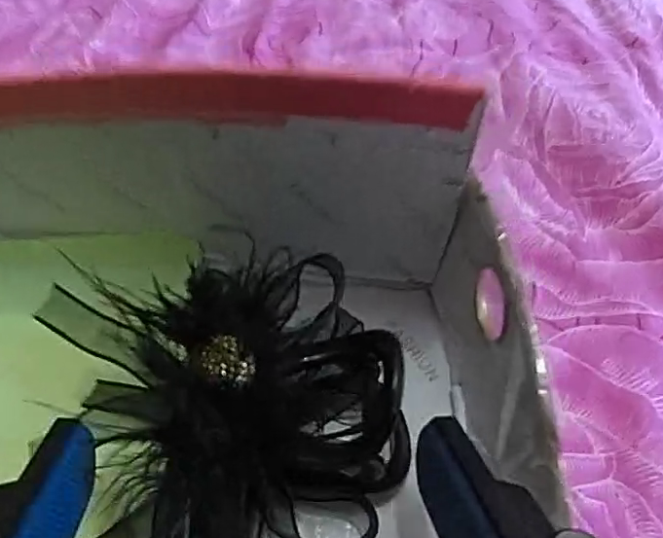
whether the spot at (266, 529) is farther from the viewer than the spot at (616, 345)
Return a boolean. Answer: false
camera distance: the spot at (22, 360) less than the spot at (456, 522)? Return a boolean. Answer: false
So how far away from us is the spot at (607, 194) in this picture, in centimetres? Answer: about 19.5 cm
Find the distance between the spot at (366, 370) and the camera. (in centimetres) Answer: about 12.7 cm
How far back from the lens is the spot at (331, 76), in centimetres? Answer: about 11.1 cm
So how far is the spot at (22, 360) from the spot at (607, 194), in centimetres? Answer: about 20.2 cm
